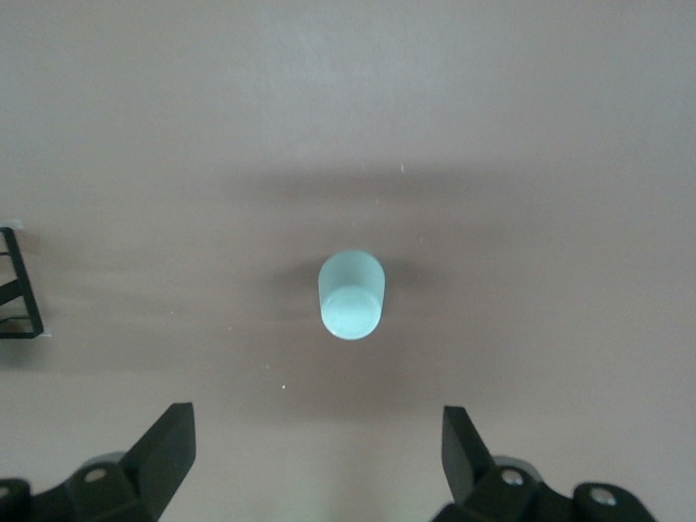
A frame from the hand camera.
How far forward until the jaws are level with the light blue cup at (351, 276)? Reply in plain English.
The fingertips would draw even with the light blue cup at (351, 276) after a forward move of 25.0 cm.
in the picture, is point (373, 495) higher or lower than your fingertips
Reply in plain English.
In the picture, point (373, 495) appears lower than the fingertips.
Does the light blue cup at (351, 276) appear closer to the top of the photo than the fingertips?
Yes.
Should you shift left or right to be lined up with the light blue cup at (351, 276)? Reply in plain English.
The light blue cup at (351, 276) lies to the gripper's right.
